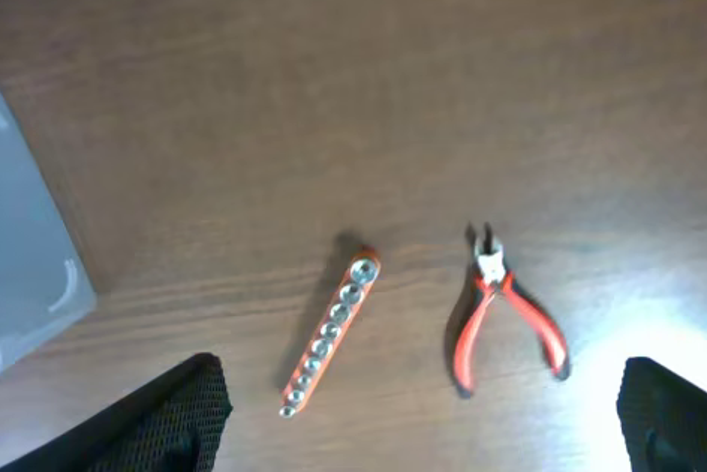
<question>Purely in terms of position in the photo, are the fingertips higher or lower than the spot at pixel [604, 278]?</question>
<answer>lower</answer>
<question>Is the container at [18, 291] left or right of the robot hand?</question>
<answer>left</answer>
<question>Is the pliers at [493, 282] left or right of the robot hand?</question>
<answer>right</answer>
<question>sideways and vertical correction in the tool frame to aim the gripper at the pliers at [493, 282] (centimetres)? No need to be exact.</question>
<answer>right: 5 cm, down: 10 cm</answer>
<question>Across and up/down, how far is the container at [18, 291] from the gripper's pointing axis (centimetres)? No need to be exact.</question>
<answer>left: 22 cm, down: 8 cm</answer>
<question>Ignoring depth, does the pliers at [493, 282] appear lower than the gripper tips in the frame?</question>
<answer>no</answer>
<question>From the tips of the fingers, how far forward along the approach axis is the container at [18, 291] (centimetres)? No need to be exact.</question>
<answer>~15 cm</answer>
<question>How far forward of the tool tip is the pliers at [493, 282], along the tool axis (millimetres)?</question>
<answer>~187 mm</answer>
